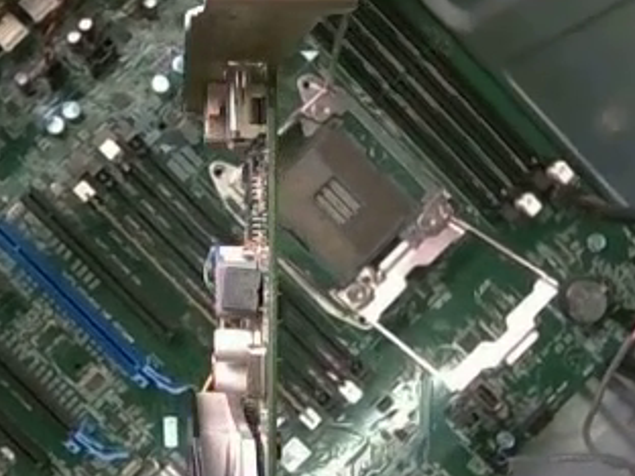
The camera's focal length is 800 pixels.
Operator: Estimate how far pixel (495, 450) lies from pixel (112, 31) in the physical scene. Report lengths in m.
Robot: About 0.258 m
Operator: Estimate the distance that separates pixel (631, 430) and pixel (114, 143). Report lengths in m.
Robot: About 0.285 m
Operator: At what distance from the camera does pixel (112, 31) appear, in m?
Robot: About 0.351 m
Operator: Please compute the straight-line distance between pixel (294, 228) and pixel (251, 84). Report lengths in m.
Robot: About 0.221 m
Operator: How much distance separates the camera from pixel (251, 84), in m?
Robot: About 0.144 m
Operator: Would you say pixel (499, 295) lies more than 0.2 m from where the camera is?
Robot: Yes
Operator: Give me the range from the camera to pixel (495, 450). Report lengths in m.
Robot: About 0.381 m
